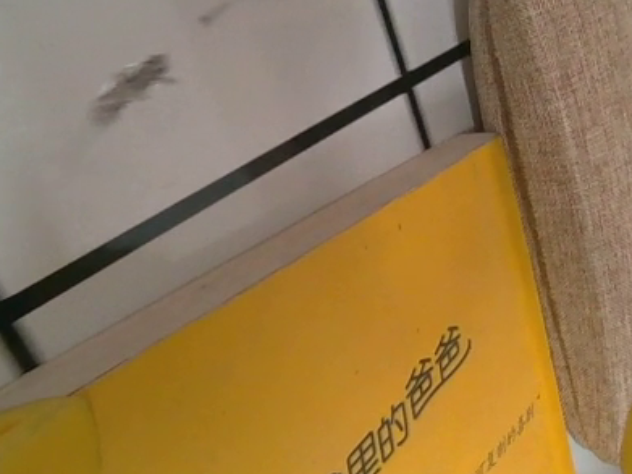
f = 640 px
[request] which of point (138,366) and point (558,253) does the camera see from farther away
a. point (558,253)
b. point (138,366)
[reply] a. point (558,253)
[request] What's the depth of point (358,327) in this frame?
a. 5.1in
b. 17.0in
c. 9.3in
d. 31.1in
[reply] a. 5.1in
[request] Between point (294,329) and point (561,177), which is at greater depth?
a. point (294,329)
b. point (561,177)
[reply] b. point (561,177)
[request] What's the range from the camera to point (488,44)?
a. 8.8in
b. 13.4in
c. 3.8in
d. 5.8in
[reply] d. 5.8in
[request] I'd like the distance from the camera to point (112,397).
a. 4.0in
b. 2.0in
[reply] a. 4.0in
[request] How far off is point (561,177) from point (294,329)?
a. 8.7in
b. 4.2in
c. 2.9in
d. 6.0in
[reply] c. 2.9in
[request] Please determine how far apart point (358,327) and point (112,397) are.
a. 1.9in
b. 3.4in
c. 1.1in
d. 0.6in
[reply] a. 1.9in
